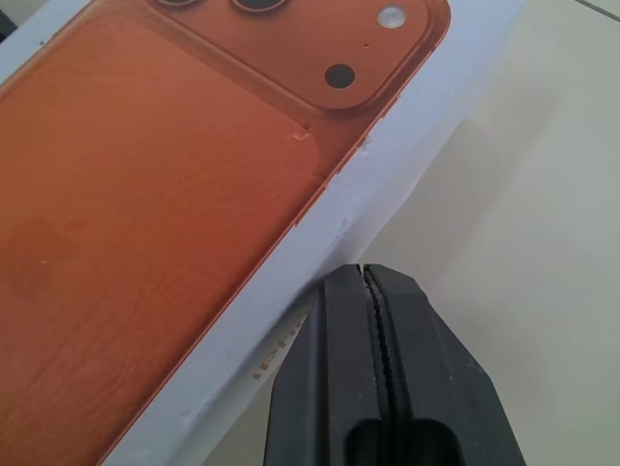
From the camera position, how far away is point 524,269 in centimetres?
13.6

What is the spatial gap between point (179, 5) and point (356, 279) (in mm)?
75

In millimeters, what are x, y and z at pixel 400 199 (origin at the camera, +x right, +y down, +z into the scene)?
(20, -7, 100)

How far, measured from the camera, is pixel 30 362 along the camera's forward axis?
0.271 feet

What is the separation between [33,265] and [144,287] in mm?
23

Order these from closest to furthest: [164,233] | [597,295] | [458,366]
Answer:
1. [458,366]
2. [164,233]
3. [597,295]

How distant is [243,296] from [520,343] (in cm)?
8.7

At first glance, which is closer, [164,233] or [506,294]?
[164,233]

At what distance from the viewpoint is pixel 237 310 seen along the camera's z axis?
0.082 metres

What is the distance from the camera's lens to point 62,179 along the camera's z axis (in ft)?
0.312

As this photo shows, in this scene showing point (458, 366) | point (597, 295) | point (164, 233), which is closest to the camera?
point (458, 366)

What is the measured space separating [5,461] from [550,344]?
13.1 cm

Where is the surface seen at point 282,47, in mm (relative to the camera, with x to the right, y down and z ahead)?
(-6, -40, 100)

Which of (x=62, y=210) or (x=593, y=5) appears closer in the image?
(x=62, y=210)

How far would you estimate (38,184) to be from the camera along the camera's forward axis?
9.5cm

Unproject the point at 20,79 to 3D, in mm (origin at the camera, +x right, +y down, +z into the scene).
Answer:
(-63, -33, 102)

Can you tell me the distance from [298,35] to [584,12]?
0.434ft

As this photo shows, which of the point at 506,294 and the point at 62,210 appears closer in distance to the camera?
the point at 62,210

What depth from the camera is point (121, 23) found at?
10.5cm

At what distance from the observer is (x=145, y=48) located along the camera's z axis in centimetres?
10.4

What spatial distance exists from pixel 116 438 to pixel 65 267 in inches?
1.34

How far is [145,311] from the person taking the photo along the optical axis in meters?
0.084

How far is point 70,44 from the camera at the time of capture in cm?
10.4
